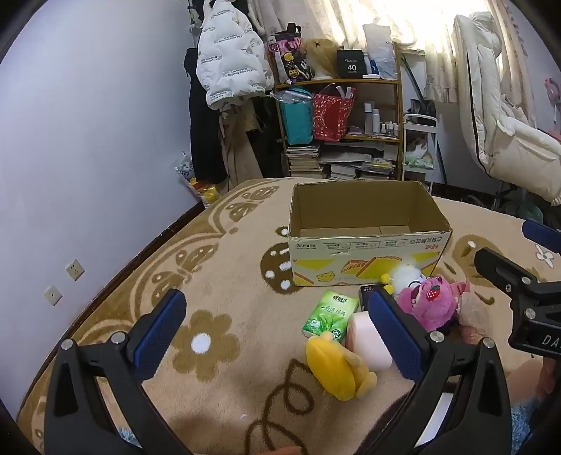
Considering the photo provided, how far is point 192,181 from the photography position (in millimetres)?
1216

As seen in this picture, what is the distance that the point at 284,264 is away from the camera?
1.272 ft

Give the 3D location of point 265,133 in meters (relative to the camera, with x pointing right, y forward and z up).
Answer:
(-0.073, 1.282, 0.603)

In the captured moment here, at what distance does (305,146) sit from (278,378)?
1.164 metres

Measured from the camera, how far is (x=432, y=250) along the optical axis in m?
0.263

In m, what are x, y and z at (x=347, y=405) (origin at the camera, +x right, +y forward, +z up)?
(0.085, 0.186, -0.215)

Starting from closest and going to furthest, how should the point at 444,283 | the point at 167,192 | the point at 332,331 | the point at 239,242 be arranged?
the point at 444,283 < the point at 332,331 < the point at 239,242 < the point at 167,192

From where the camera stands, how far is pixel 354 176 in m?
1.194

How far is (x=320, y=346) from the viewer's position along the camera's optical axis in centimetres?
19.9

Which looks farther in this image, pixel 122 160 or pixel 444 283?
pixel 122 160

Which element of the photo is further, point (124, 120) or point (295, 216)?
point (124, 120)

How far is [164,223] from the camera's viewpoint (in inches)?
48.35

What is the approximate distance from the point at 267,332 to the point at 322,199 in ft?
0.824

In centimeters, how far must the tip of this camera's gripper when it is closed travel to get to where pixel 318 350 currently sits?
12.0

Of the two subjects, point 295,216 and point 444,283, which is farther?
point 295,216

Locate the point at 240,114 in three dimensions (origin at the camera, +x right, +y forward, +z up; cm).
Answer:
(-21.2, 110.3, 64.8)

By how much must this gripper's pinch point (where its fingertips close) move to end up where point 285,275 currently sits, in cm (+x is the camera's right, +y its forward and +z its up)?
(1.5, 23.9, -4.7)

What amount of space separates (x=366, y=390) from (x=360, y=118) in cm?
130.3

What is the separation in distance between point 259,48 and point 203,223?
0.943m

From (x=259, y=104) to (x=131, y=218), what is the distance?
1.028 meters

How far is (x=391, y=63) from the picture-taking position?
722 millimetres

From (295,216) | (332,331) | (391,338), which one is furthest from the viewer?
(295,216)

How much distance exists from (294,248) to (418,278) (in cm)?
19.6

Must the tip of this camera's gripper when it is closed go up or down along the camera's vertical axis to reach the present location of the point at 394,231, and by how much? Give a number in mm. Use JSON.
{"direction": "up", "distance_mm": 27}

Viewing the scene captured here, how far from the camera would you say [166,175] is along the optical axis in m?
1.172

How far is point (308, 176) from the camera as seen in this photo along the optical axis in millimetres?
1277

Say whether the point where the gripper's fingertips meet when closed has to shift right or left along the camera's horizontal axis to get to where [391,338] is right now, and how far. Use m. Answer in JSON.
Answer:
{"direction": "right", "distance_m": 0.050}
